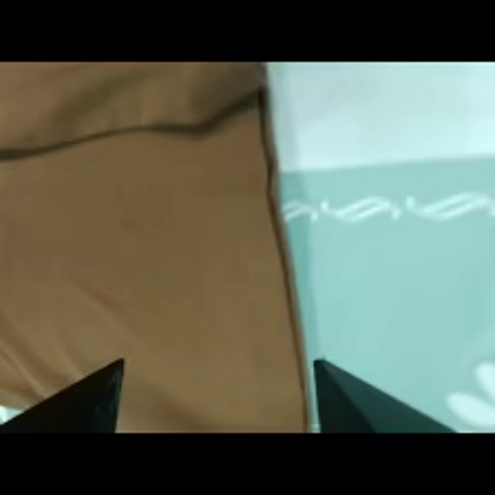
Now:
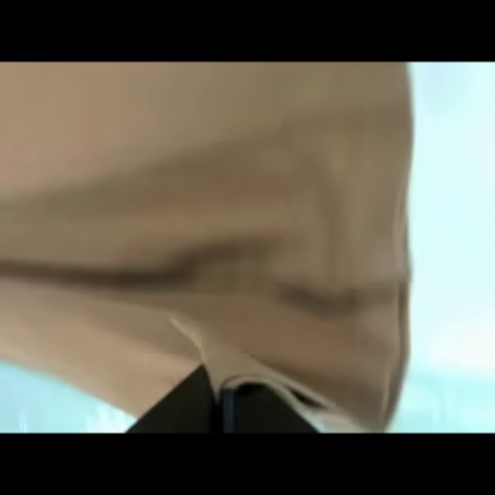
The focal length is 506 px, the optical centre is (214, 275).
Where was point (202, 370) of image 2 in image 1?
on the gripper
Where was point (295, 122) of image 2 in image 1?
out of view
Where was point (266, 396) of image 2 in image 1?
on the gripper
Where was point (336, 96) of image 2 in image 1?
out of view
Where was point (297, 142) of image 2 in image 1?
out of view
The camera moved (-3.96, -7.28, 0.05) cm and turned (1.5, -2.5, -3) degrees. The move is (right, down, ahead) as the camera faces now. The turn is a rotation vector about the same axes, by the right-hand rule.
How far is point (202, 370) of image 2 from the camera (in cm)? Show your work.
Same point in image 1: it moves with the camera, so can't triangulate
Estimated depth: about 18.1 cm
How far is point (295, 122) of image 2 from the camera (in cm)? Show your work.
Same point in image 1: out of view, so can't triangulate
Estimated depth: about 21.9 cm
